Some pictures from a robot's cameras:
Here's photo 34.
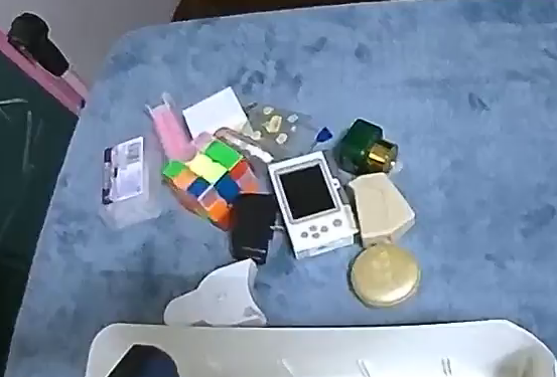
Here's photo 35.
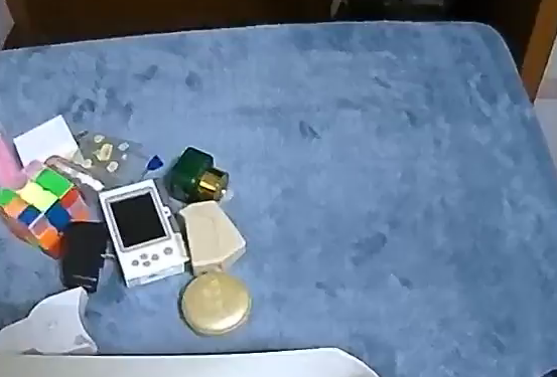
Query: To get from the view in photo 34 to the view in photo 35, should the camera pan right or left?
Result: right
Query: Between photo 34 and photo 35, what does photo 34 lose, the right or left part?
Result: right
